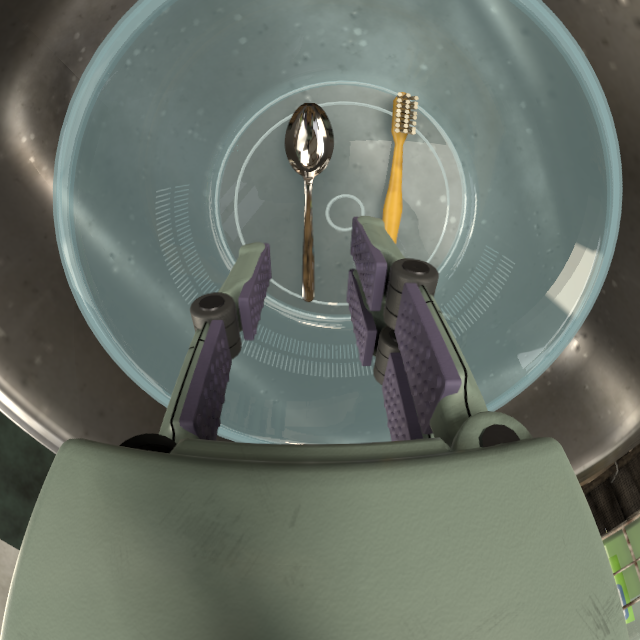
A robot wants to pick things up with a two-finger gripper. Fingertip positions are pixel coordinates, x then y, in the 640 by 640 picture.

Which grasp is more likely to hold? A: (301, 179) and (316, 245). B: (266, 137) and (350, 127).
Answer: B

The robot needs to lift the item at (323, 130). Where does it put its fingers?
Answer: [[286, 211], [328, 209]]

